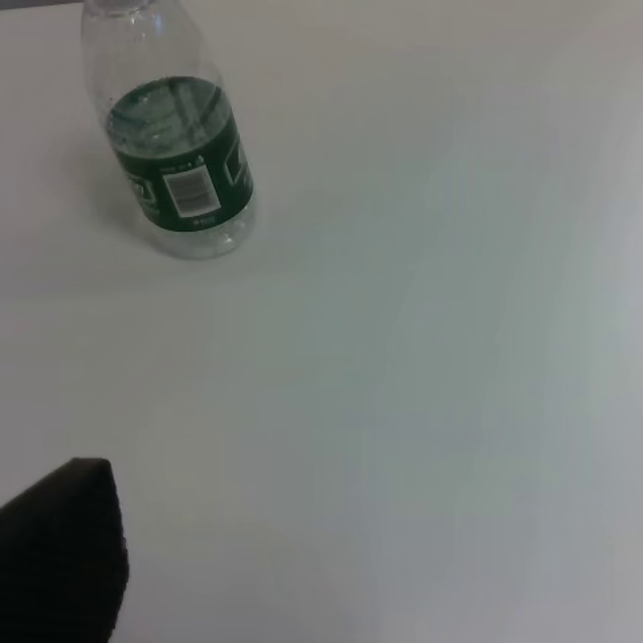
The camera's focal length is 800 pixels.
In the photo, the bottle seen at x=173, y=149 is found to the left of the gripper.
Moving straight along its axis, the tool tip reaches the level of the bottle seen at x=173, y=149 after 27.8 cm.
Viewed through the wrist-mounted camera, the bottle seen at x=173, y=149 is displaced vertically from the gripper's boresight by 0.7 cm up.
